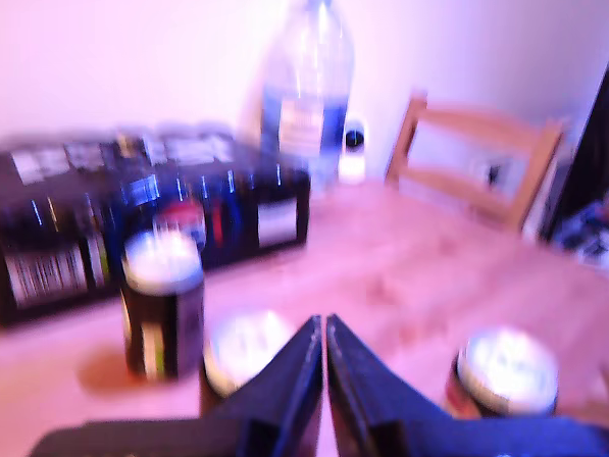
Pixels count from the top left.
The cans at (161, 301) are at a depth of 0.35 meters.
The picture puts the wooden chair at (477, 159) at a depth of 1.50 meters.
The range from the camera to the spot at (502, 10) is 1.23 meters.
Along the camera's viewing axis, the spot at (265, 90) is 0.79 meters out.
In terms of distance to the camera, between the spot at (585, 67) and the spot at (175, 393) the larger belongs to the spot at (585, 67).
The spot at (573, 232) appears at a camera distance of 1.65 meters.
